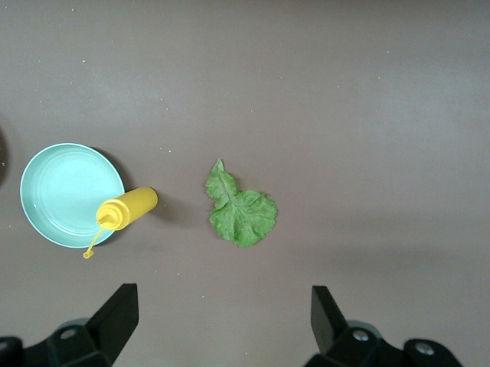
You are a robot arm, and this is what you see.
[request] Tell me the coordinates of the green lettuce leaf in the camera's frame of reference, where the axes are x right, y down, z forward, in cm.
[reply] (-0.6, 5.8, 55.5)
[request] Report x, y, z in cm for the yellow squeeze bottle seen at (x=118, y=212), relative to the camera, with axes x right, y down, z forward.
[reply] (-18.2, 3.9, 41.7)
